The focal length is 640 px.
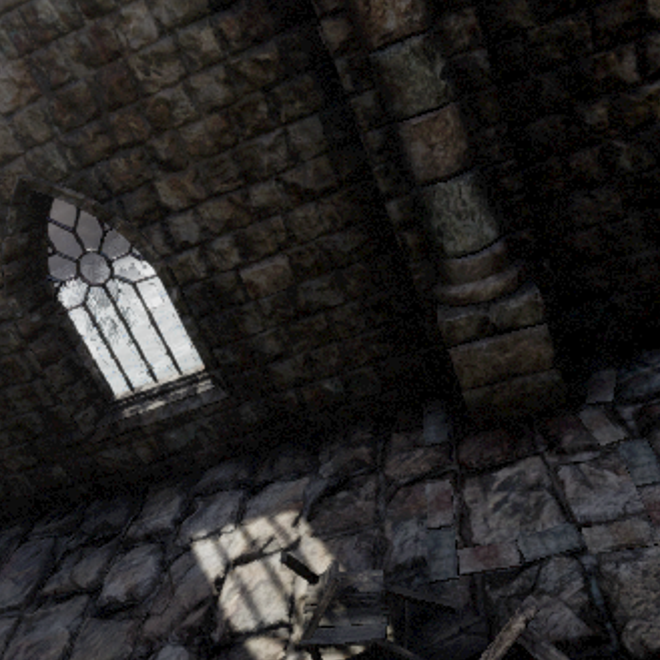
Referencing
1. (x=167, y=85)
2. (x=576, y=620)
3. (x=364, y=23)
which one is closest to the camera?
(x=576, y=620)

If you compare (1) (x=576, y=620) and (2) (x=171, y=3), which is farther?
(2) (x=171, y=3)

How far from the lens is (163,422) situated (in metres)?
8.19

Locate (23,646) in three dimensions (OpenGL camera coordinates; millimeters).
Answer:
(-3215, -3240, -6986)

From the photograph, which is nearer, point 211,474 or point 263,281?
point 263,281

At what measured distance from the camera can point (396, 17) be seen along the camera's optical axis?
17.0 ft

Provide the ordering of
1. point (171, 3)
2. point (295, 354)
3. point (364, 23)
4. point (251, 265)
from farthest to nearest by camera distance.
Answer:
point (295, 354) → point (251, 265) → point (171, 3) → point (364, 23)

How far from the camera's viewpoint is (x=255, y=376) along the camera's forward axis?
7757 mm

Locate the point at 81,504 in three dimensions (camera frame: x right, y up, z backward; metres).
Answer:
(-3.38, -2.30, -8.86)

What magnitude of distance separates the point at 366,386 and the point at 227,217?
102 inches

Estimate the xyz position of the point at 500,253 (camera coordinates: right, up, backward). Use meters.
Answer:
(1.63, 0.77, -6.23)

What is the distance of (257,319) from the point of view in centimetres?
737

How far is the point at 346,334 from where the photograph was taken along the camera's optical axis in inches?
291

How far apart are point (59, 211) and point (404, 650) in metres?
33.5

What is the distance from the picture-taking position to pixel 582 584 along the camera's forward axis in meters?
5.16

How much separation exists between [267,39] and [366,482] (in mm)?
4621

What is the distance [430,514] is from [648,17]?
194 inches

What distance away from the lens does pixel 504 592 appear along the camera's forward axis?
5.35m

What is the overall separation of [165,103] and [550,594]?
548cm

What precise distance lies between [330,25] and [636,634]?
5.21m

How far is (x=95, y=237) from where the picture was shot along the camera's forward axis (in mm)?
34474

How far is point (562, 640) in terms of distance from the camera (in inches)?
192
